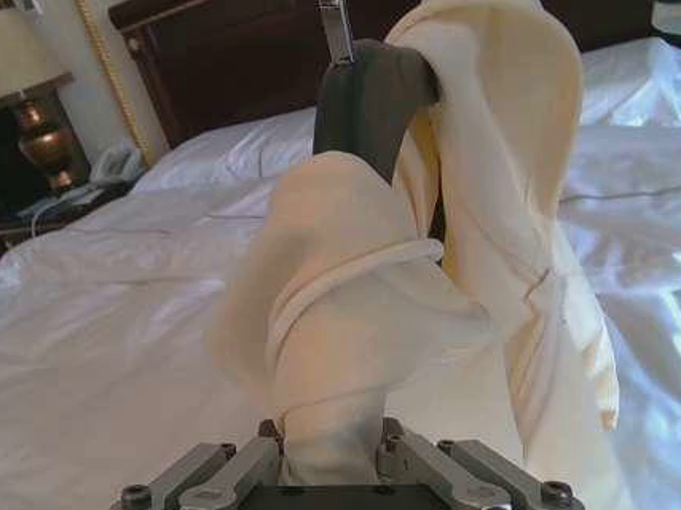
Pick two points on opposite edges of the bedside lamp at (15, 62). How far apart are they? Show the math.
Actual size ≈ 56.7 cm
Edges: (9, 8), (26, 156)
Apparent size = √((26 - 9)² + (156 - 8)²) = 149 px
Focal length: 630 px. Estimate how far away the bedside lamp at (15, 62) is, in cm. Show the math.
Depth = focal length · actual size / apparent size = 630 · 56.7 / 149 = 239.7 cm
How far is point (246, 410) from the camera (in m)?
0.809
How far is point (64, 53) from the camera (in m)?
2.631
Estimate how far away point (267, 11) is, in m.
2.026
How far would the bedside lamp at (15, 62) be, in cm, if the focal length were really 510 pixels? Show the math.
Depth = focal length · actual size / apparent size = 510 · 56.7 / 149 = 194.1 cm
